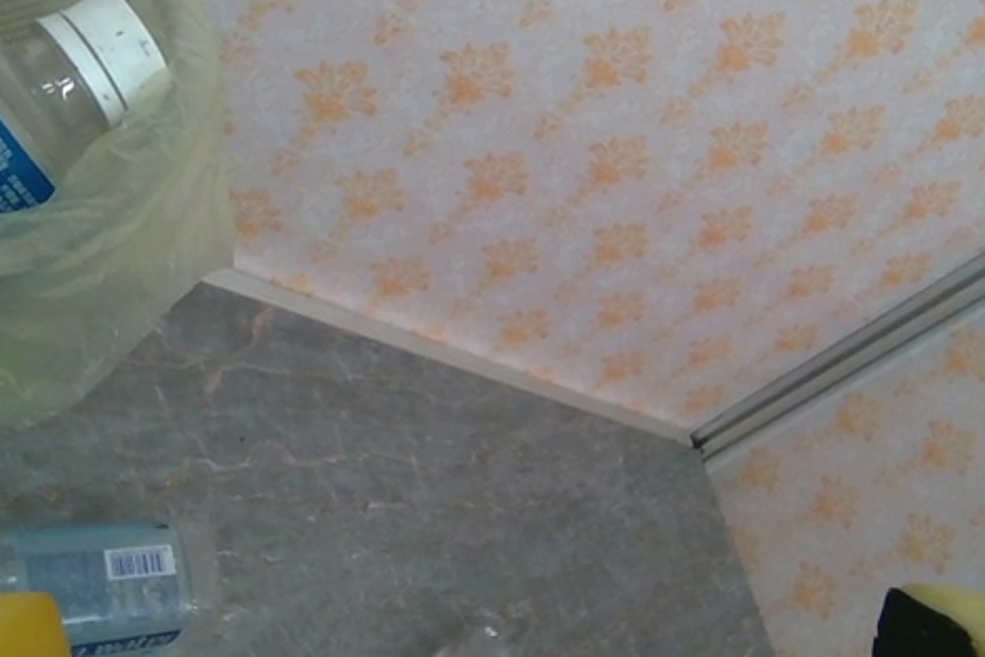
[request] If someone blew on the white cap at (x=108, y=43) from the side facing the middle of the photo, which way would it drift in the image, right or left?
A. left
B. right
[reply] A
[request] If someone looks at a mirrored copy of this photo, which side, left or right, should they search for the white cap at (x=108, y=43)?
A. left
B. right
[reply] B
